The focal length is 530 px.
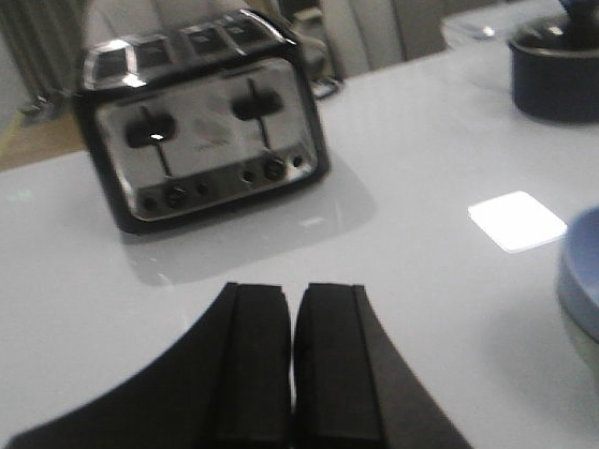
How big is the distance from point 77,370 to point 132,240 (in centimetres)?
19.0

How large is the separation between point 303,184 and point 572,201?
0.930 ft

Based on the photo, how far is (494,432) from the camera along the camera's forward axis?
13.61 inches

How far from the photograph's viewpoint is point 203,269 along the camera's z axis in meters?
0.542

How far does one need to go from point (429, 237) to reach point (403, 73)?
1.604 feet

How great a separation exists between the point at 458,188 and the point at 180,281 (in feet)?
1.043

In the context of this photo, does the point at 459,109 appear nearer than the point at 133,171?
No

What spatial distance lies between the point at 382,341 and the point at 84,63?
63.6 cm

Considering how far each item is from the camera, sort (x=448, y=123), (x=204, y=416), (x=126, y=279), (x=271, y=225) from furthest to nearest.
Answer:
(x=448, y=123) → (x=271, y=225) → (x=126, y=279) → (x=204, y=416)

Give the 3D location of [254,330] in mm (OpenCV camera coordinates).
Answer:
(-8, 20, 99)

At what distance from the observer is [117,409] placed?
0.233ft

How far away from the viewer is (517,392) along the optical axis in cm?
36.6

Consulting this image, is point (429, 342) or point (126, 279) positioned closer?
point (429, 342)

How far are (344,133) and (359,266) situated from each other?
30.8 centimetres

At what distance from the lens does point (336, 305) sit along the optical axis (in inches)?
4.19

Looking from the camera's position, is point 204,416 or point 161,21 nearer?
point 204,416

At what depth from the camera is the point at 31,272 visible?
59.3 centimetres

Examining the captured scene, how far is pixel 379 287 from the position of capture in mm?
475

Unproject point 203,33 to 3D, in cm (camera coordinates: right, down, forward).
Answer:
(-12.3, -24.4, 66.3)

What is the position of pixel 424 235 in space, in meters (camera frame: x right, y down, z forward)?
(0.125, 0.011, 0.528)

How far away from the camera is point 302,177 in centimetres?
60.9

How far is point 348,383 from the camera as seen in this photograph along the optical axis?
84mm

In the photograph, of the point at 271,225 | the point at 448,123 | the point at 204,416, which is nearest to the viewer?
the point at 204,416
